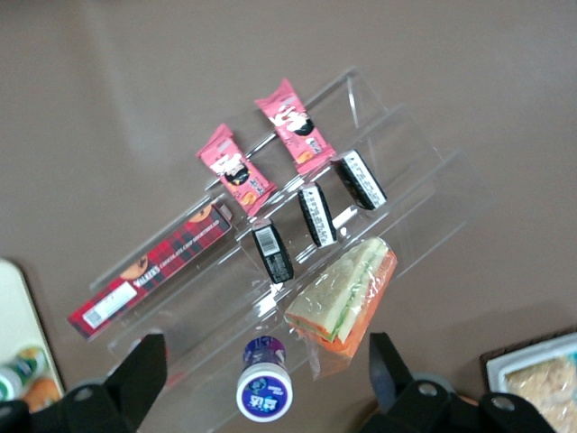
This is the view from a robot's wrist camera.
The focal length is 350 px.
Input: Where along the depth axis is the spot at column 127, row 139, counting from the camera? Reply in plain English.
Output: The distance from the camera to the spot at column 127, row 139 is 0.523 m.
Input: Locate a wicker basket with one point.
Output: I can't spot any wicker basket.
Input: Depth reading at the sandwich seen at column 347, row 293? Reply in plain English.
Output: The distance between the lens and the sandwich seen at column 347, row 293 is 0.340 m.
